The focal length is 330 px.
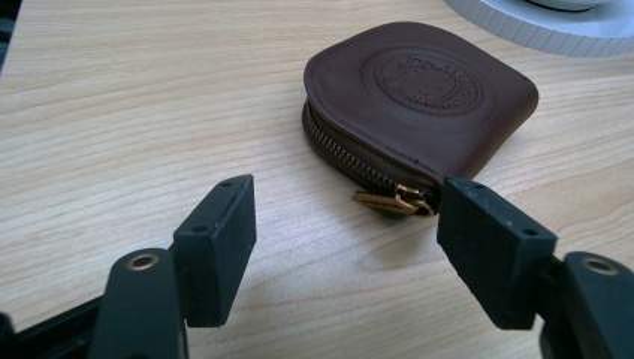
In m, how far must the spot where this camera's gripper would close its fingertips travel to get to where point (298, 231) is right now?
0.03

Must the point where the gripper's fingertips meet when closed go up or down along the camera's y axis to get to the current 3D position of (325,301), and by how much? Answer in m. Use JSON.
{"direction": "down", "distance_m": 0.036}

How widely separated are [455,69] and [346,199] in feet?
0.27

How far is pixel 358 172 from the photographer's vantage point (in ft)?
0.43

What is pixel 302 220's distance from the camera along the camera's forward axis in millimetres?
134

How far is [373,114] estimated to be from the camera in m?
0.13

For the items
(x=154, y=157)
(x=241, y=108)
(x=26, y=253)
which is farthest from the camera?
(x=241, y=108)

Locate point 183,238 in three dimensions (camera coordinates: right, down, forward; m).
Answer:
(-0.028, 0.012, 0.067)

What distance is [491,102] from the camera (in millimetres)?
141

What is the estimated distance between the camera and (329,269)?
12.3cm

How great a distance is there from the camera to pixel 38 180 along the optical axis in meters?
0.13

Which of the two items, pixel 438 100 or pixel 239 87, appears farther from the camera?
pixel 239 87

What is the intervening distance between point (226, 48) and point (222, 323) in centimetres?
16.8

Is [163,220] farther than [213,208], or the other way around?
[163,220]

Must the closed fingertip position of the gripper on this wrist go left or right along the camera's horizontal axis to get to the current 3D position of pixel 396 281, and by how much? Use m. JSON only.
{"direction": "right", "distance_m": 0.021}

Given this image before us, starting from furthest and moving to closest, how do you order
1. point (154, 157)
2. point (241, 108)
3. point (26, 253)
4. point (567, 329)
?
point (241, 108), point (154, 157), point (26, 253), point (567, 329)

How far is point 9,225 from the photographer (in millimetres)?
120

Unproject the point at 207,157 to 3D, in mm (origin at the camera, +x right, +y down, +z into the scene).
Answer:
(-50, -10, 147)

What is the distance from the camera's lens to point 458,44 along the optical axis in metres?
0.17

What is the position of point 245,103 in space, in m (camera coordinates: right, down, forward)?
(-0.037, -0.039, 0.169)

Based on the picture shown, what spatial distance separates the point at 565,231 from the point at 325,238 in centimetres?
10.9

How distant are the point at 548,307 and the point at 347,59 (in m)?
0.12

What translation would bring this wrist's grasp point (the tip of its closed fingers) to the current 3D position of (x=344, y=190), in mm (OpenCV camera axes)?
(3, -3, 31)

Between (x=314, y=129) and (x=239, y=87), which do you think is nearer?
(x=314, y=129)

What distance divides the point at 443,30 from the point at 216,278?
173 mm

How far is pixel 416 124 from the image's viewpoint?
0.13 m
